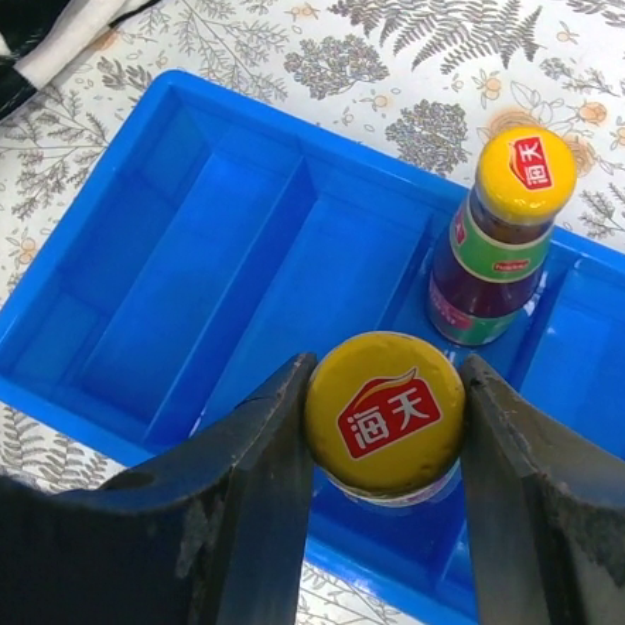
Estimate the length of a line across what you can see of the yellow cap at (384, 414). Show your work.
Physical size ≈ 3.2 cm
Opposite edges: (384, 333), (384, 497)
Size in pixels = 497 - 333 = 164 px
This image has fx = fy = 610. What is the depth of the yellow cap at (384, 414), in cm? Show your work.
Depth = focal length · physical size / size in pixels = 610 · 3.2 / 164 = 11.9 cm
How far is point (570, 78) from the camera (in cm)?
43.7
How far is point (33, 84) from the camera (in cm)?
41.9
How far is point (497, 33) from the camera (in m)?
0.448
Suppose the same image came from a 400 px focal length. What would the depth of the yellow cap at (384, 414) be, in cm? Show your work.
Depth = focal length · physical size / size in pixels = 400 · 3.2 / 164 = 7.8 cm
